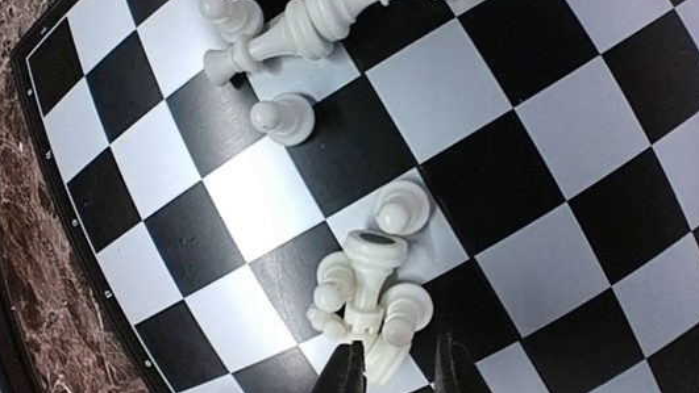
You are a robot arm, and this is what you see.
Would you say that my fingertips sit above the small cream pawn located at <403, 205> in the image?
no
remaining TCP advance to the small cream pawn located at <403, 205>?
4.1 centimeters
